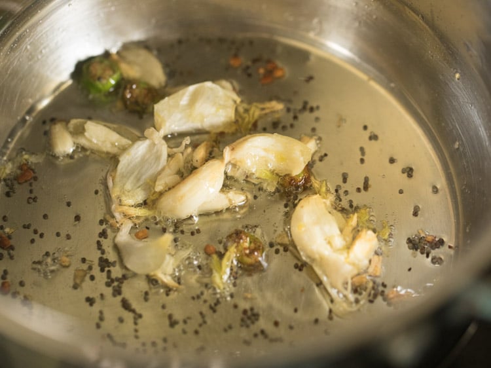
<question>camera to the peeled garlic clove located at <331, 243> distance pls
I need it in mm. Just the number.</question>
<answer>208</answer>
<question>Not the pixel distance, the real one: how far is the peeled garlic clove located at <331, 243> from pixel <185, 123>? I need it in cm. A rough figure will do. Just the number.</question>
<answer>5</answer>
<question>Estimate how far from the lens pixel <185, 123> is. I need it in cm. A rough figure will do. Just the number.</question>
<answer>23</answer>
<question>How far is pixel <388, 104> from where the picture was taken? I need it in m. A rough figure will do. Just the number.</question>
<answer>0.24</answer>
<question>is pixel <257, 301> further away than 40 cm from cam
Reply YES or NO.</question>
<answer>NO</answer>
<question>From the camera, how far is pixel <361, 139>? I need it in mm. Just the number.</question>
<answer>234</answer>
